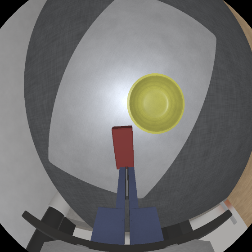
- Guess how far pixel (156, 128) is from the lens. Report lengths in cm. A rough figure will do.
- 13 cm
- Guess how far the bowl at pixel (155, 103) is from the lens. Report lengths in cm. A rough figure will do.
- 14 cm
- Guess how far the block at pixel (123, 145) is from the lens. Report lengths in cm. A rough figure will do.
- 14 cm
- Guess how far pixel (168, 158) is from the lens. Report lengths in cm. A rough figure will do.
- 16 cm
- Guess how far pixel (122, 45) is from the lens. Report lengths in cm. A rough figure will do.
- 12 cm
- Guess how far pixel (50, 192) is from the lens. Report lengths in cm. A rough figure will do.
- 35 cm
